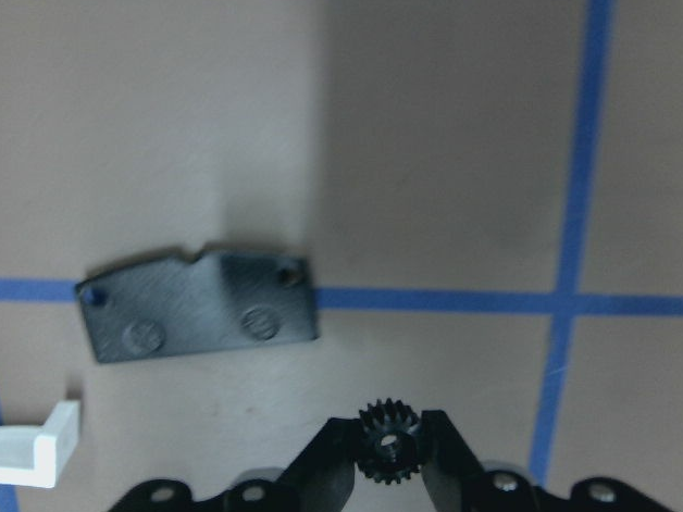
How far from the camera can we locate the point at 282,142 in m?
0.188

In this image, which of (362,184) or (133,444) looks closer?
(362,184)

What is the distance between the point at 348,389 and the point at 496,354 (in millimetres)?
66

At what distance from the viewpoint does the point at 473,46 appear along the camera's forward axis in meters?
0.182

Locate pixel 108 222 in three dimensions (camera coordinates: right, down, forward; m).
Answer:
(-0.089, -0.013, 0.193)

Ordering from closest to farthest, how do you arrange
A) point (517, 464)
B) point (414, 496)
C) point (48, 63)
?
point (414, 496) < point (48, 63) < point (517, 464)

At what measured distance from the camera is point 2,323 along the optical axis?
0.663ft

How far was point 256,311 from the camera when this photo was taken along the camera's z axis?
195mm

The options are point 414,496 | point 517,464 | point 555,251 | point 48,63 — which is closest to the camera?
point 414,496

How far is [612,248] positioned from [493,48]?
0.311ft

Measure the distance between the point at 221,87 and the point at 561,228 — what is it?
143 millimetres

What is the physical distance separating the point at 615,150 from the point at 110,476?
0.253 meters

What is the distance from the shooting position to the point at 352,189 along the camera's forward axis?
0.194 m

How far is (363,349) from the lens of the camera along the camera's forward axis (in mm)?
213

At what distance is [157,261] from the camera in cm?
18.9

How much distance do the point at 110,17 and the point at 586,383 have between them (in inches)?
9.43

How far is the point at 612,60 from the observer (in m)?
0.186

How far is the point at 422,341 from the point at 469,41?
11.9 centimetres

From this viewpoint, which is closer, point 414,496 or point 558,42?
point 414,496

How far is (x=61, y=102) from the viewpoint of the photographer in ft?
0.590

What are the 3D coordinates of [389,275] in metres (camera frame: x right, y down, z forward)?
(0.020, 0.008, 0.205)

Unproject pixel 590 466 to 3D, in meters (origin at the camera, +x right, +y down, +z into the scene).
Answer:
(0.118, 0.100, 0.237)

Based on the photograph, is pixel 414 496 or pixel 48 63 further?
pixel 48 63
